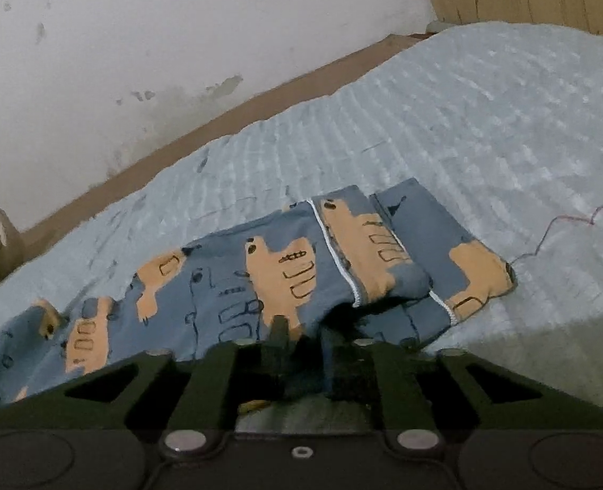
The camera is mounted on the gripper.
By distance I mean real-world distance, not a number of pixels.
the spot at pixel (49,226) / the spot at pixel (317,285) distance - 62.0 inches.
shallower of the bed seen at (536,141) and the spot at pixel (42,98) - The bed seen at (536,141).
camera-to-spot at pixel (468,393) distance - 2.7 inches.
